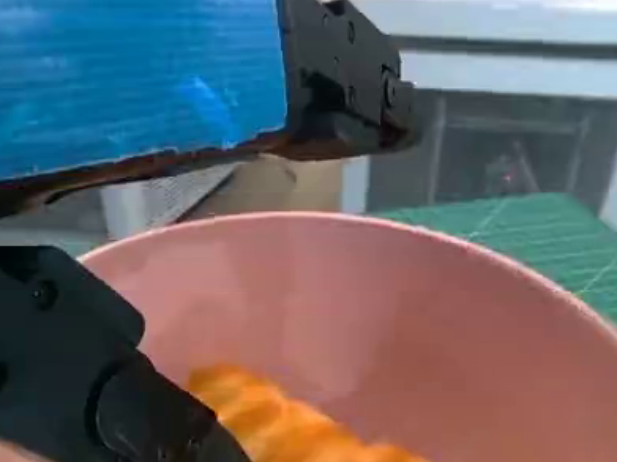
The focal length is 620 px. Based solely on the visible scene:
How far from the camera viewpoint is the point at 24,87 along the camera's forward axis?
60 mm

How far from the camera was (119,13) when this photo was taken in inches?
2.65

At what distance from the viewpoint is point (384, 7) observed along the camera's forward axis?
3.004 feet

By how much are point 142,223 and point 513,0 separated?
2.940ft

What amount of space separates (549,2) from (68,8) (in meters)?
0.96

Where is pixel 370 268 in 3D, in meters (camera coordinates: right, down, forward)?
(0.024, 0.015, 0.246)

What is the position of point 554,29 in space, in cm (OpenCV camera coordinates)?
(35.1, -28.8, 89.6)

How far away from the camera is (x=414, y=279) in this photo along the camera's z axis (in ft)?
0.79

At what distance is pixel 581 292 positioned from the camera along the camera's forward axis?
1.198ft

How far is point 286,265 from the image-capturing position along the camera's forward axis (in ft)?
0.81

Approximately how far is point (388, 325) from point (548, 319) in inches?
2.46

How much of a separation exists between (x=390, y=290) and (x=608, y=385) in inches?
3.37

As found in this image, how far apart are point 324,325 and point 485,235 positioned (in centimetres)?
20.7

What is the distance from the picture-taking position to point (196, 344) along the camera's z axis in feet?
0.78

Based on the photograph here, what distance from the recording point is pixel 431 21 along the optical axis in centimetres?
91.6

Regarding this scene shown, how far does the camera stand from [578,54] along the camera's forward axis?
939mm

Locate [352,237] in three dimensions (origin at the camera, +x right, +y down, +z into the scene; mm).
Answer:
(17, 3, 244)
